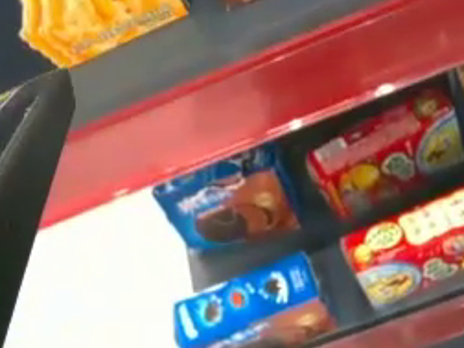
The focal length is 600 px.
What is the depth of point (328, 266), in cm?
60.6
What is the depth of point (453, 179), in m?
0.615
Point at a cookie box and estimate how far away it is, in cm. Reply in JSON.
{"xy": [253, 317], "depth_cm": 51.9}
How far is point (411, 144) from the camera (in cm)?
57.9
